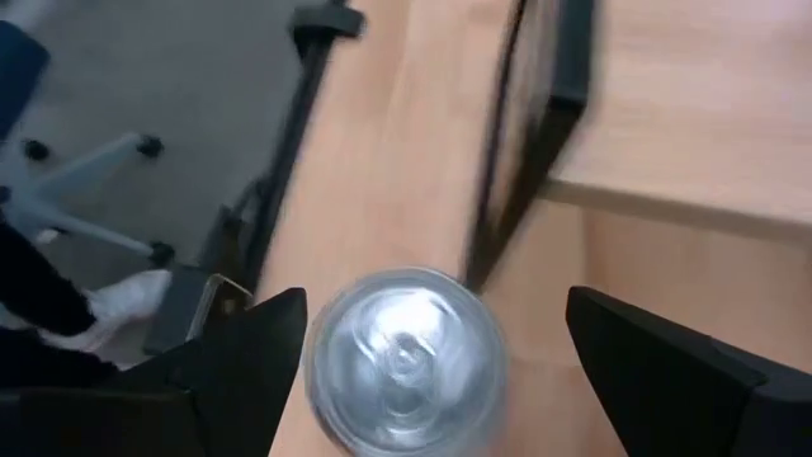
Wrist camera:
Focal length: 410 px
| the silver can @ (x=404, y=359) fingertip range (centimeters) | 2 |
